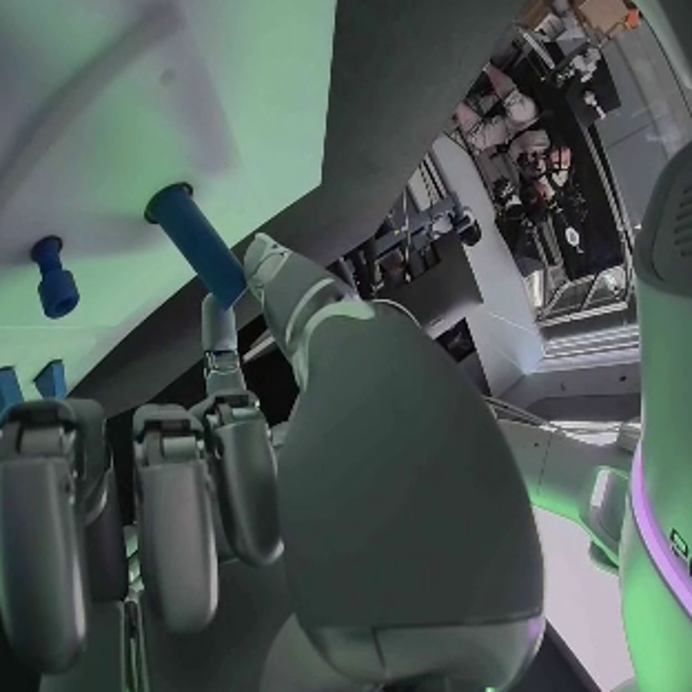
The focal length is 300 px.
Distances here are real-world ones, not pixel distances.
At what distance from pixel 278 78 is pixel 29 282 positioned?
0.112 m

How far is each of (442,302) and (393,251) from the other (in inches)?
12.81

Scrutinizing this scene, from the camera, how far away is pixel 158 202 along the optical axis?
93 millimetres

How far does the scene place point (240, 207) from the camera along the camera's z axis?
0.158m

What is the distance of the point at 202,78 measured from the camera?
2.73 inches

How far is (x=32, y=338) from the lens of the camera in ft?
0.288

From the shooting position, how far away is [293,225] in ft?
0.880

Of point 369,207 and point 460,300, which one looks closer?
point 369,207

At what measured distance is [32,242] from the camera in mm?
57

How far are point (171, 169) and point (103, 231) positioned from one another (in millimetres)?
33

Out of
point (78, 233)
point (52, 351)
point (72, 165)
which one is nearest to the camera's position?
point (72, 165)

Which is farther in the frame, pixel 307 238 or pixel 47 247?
pixel 307 238

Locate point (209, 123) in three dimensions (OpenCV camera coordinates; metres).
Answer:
(-0.045, -0.064, 0.087)

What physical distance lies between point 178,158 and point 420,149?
0.273 m

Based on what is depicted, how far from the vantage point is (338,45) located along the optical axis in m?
0.102

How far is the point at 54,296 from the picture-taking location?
0.061 m

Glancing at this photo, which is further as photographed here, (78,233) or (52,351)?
(52,351)

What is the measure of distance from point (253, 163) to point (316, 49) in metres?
0.054

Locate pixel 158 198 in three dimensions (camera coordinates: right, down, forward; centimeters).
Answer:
(-6.8, -4.7, 9.3)

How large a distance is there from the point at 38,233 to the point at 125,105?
4.4 cm

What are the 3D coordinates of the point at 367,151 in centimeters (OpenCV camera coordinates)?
(2.1, -12.6, 22.7)

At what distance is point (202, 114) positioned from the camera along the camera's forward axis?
8.1cm

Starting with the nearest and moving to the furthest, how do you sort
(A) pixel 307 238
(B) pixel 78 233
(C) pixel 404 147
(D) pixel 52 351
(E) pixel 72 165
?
(E) pixel 72 165 → (B) pixel 78 233 → (D) pixel 52 351 → (C) pixel 404 147 → (A) pixel 307 238
